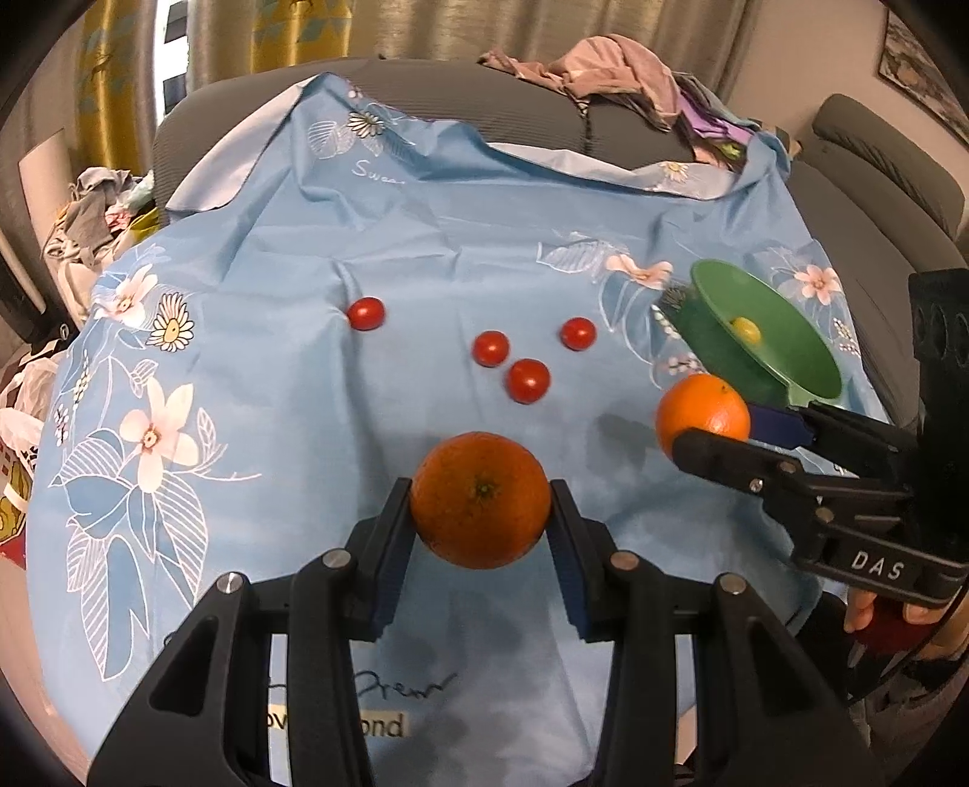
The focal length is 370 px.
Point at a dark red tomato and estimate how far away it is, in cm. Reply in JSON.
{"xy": [530, 378], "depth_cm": 25.2}
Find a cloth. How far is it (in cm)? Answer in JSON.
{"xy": [220, 353], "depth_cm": 23.6}
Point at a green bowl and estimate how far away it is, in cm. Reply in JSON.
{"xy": [788, 367], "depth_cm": 33.5}
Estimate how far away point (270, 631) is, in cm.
6.1
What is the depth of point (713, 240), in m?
0.595
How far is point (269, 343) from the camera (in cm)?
24.3
